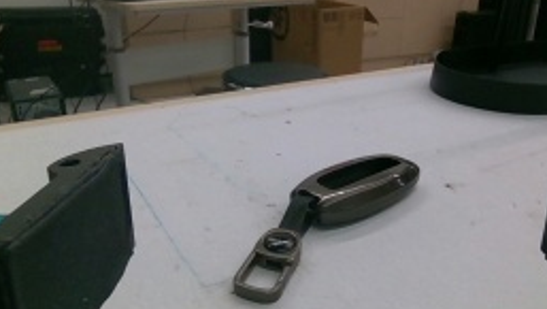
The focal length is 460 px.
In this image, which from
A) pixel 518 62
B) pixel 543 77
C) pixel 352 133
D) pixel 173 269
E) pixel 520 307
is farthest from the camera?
pixel 518 62

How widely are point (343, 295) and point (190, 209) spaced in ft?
0.350

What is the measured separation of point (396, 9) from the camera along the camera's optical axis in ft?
10.063

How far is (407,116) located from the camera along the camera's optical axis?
0.416 meters

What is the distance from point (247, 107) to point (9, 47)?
238.6 centimetres

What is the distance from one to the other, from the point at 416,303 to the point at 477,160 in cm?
16.7

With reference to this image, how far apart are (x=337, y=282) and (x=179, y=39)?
197.2 centimetres

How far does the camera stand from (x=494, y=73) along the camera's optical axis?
21.93 inches

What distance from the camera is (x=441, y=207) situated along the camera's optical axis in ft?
0.871

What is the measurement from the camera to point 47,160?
1.085 ft

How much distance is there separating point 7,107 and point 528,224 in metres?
1.990

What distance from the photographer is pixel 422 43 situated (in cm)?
326.4

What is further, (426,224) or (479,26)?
(479,26)

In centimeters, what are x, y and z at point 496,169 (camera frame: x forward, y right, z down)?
(31.3, 15.5, 1.0)

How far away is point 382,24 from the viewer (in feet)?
10.018

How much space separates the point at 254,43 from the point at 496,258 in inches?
100.69

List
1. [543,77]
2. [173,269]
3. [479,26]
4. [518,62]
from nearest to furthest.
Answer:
[173,269] → [543,77] → [518,62] → [479,26]

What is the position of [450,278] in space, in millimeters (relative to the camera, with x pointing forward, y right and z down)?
(209, 81, 56)

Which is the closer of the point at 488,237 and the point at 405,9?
the point at 488,237

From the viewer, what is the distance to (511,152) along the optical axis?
341 mm

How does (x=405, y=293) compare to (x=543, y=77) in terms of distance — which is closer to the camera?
(x=405, y=293)

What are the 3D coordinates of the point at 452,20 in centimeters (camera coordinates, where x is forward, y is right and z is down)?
(332.5, 132.1, -98.9)

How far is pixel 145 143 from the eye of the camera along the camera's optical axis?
0.358 meters
